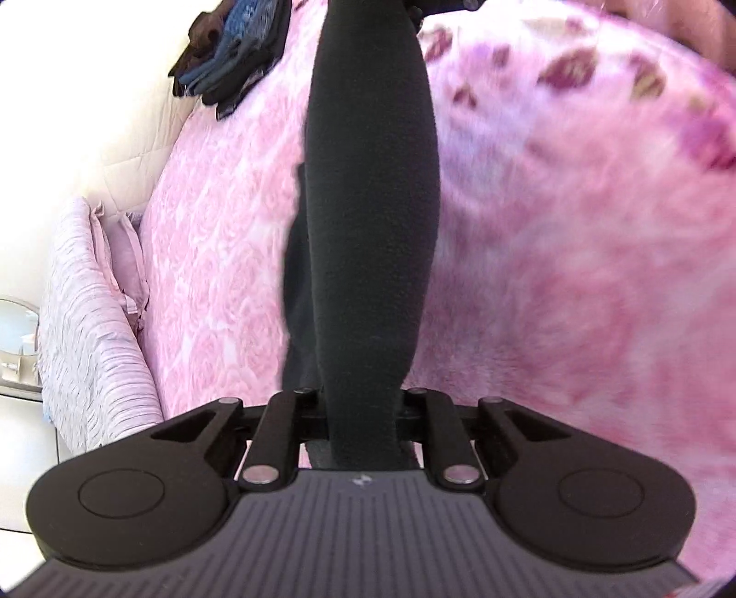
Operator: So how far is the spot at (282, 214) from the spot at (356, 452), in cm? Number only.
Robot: 37.1
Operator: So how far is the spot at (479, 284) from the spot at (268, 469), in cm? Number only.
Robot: 20.1
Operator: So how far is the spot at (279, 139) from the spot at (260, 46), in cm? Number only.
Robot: 26.2
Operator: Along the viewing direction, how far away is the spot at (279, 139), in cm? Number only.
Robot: 46.0
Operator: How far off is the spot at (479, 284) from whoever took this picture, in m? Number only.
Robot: 0.232
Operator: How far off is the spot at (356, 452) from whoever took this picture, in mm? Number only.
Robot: 97
